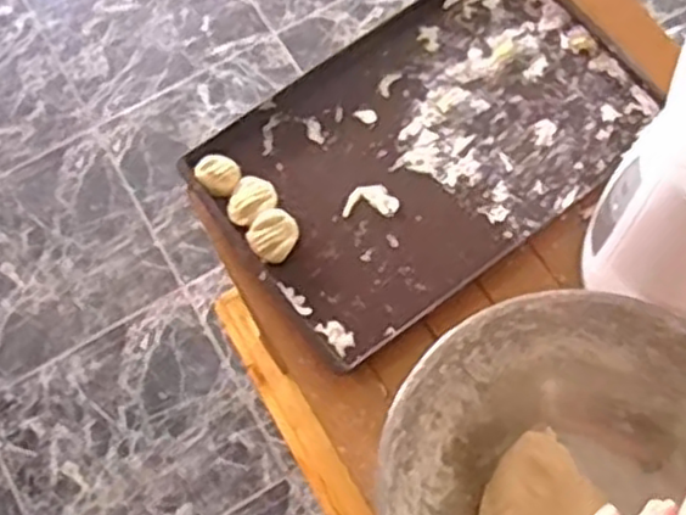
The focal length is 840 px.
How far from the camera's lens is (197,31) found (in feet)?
5.799

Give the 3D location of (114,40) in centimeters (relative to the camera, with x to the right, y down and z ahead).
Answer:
(-44.9, -43.4, 179.3)

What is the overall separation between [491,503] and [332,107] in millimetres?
369

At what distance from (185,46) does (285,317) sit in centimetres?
119.6

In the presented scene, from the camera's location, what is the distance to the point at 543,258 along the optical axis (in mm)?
692

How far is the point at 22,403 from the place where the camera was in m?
1.515

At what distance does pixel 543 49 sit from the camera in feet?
2.481

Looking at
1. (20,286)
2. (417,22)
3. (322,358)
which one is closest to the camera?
(322,358)

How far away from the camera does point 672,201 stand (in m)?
0.495

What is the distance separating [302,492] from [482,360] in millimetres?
861

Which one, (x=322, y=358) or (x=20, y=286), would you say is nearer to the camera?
(x=322, y=358)

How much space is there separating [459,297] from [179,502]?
918 mm

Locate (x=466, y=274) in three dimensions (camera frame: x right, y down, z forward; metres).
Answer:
(0.103, 0.014, 0.685)

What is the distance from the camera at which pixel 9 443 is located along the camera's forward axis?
1.492 m

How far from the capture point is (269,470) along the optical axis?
4.672 ft

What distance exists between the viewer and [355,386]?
2.205 feet

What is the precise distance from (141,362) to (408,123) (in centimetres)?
92.5

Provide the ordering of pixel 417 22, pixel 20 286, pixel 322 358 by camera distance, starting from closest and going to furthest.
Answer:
pixel 322 358 → pixel 417 22 → pixel 20 286

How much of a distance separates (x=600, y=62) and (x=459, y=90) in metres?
0.130

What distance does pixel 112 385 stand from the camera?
151.4 centimetres

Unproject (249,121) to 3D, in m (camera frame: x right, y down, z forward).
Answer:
(-0.078, -0.118, 0.757)
